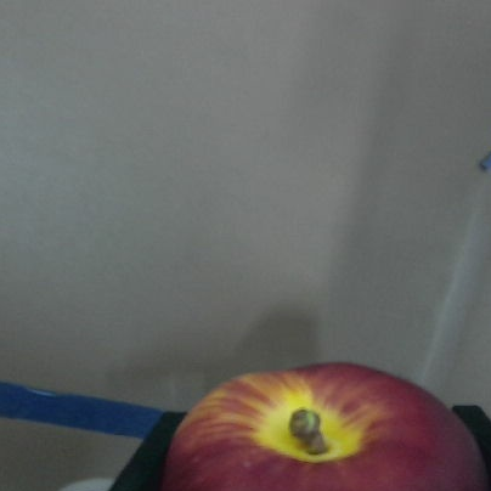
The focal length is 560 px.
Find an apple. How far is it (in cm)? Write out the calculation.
Position in the image: (325, 439)
Edges: (173, 439), (473, 439)
Apparent span = 473 - 173 = 300 px
Physical span: about 7.0 cm
Depth = focal length * physical span / apparent span = 560 * 7.0 / 300 = 13.1 cm
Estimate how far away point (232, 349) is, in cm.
16.9
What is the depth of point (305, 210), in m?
0.168
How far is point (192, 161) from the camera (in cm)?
16.1
